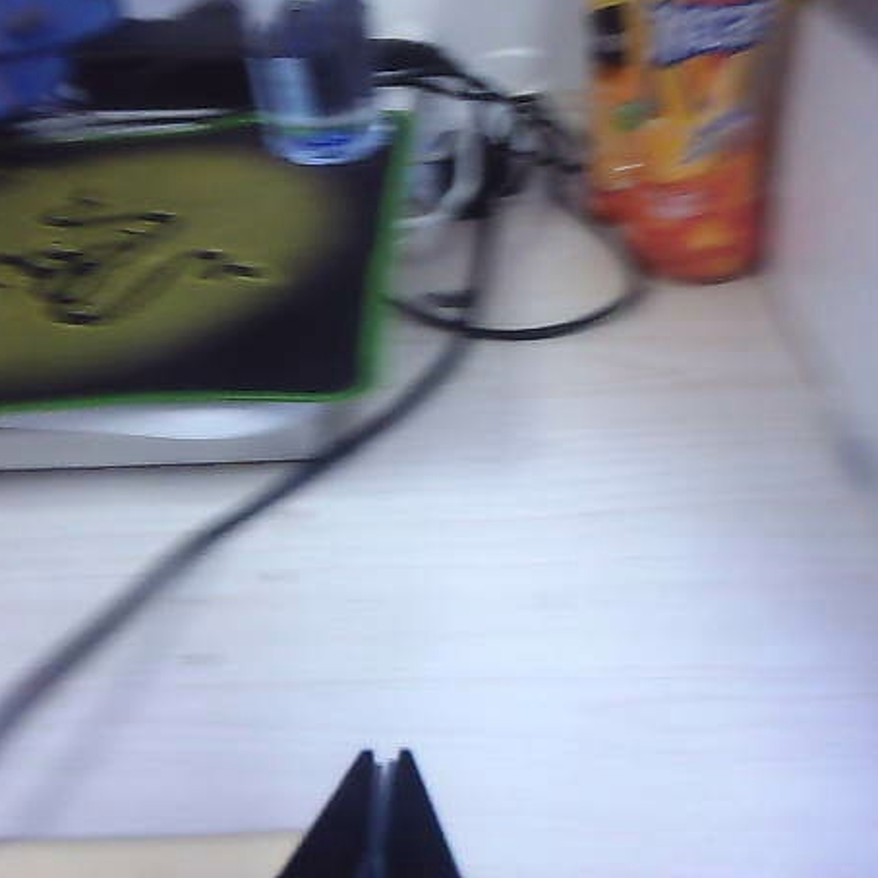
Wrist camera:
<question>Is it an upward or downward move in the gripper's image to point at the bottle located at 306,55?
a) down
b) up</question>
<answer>b) up</answer>
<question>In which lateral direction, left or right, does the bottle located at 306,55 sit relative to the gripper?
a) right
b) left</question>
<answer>b) left</answer>
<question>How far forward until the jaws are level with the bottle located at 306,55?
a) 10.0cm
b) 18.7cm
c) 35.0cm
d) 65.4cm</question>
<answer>c) 35.0cm</answer>
